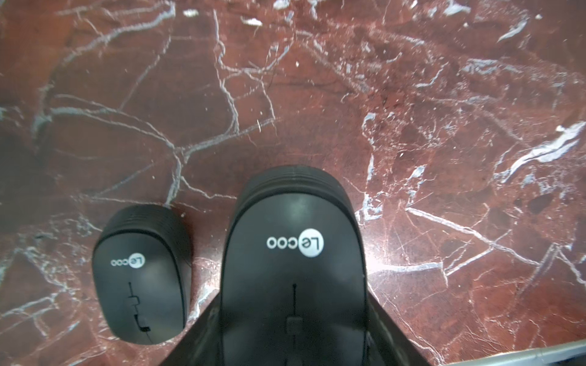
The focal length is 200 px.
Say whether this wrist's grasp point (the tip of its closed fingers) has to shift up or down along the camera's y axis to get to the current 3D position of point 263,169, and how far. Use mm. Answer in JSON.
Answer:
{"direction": "up", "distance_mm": 60}

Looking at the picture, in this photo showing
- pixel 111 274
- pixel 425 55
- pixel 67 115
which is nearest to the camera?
pixel 111 274

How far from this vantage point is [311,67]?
6.87 inches

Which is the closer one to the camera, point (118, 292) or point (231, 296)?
point (231, 296)

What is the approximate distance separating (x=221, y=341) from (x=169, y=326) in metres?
0.105

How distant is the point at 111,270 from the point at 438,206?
0.852ft

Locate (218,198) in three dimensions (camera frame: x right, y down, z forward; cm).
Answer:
(-6.1, 1.3, 16.9)

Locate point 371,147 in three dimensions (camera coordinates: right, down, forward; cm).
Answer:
(7.0, -2.8, 18.0)

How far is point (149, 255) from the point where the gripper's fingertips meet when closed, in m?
0.104

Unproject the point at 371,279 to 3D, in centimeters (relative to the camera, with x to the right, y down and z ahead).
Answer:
(7.0, 8.1, 18.1)

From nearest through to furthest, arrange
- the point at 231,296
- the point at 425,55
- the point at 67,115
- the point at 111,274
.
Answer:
1. the point at 231,296
2. the point at 111,274
3. the point at 67,115
4. the point at 425,55

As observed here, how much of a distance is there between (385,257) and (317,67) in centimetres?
16.7

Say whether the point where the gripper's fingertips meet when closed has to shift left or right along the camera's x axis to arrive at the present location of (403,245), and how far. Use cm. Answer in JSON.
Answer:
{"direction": "right", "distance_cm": 10.0}

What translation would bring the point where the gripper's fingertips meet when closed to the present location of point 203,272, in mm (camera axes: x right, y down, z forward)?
(-72, 18, 72)

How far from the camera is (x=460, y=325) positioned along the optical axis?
0.626ft

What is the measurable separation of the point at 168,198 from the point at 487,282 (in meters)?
0.295

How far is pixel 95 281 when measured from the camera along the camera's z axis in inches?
5.39

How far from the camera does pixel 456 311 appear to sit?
0.623 ft

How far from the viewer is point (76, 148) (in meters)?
0.159

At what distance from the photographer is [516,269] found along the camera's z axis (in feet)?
0.641

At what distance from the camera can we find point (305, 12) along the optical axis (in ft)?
0.568

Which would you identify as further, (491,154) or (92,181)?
(491,154)

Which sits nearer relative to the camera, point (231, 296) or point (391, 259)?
point (231, 296)

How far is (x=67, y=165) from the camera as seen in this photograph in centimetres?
15.9

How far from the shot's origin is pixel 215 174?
16.9 cm

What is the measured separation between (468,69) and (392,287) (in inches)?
7.82

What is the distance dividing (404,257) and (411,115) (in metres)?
0.120
